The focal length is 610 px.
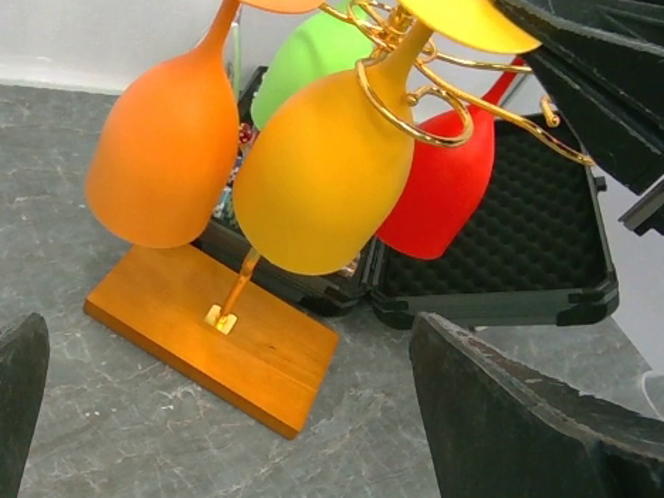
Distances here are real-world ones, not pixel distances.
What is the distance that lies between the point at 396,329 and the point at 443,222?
23.0 cm

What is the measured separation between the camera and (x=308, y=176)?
30.6 centimetres

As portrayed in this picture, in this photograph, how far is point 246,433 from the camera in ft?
1.655

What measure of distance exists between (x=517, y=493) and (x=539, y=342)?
2.333ft

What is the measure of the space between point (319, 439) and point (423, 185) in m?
0.237

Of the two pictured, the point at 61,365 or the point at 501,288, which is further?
the point at 501,288

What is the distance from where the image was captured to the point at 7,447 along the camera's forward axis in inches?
4.42

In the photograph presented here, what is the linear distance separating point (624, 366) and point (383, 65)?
0.671 m

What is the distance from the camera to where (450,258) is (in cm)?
64.5

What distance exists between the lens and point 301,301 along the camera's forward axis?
61.4cm

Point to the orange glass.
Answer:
(166, 146)

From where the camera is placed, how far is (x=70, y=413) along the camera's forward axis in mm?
443

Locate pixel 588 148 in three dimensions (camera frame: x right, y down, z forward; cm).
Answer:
(9.0, -3.6, 23.4)

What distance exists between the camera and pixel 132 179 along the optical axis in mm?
316

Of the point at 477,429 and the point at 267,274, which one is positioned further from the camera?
the point at 267,274

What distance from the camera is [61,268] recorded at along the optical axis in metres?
0.522

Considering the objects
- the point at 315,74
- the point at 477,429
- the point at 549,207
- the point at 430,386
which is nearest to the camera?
the point at 477,429

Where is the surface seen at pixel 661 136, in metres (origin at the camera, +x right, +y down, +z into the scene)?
(0.106, -0.037, 0.217)
